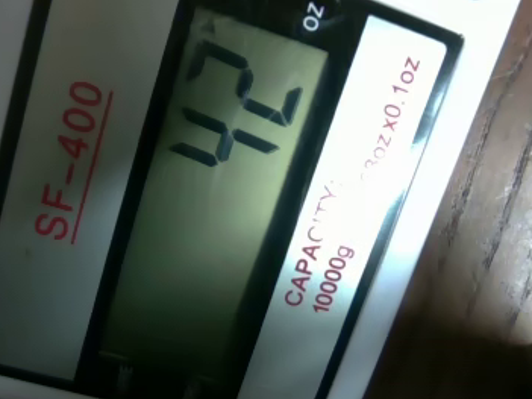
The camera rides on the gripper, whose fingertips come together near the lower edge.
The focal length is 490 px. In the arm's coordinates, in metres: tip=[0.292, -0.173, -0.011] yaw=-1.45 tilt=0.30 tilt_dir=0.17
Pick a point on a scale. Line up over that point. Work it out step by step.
Scale: pixel (138, 132)
Spot straight below the gripper: (290, 396)
Gap right in the image ≈ -0.021 m
Gap up in the image ≈ 0.049 m
Image right, in the arm's axes = (cos(yaw), sin(yaw)) = (cos(-1.45), sin(-1.45)) = (0.121, -0.993)
Image up, in the arm's axes = (-sin(yaw), cos(yaw)) = (0.993, 0.121)
Move = gap right × image right + gap up × image up = -0.021 × (0.121, -0.993) + 0.049 × (0.993, 0.121) = (0.046, 0.027) m
Target = tip + move = (0.292, -0.173) + (0.046, 0.027) = (0.338, -0.146) m
Distance to move = √(0.046² + 0.027²) = 0.053 m
Lined up before the move (within 0.02 m)? 0.053 ≥ 0.02, so no
